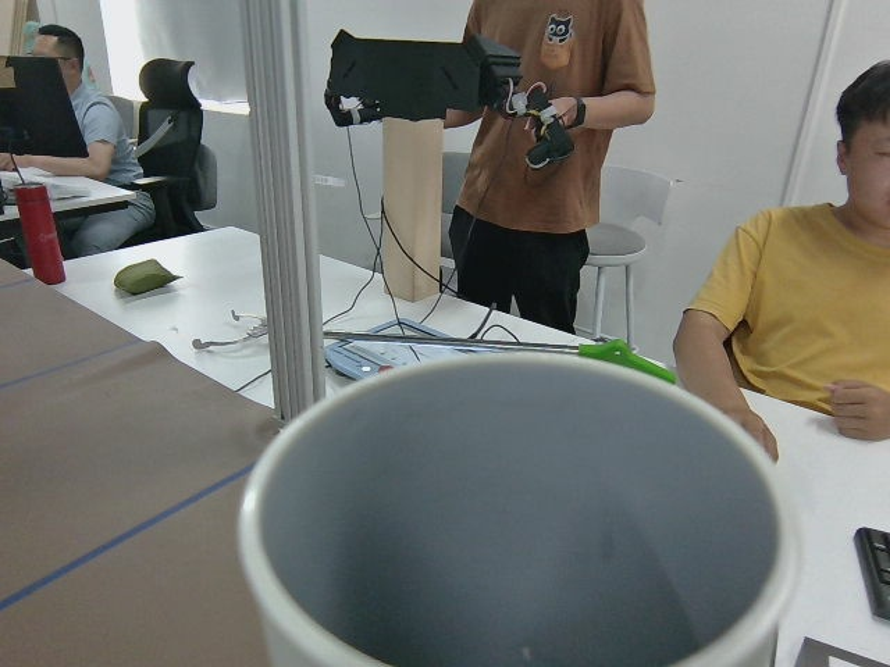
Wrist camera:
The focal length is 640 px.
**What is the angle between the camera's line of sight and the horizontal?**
23 deg.

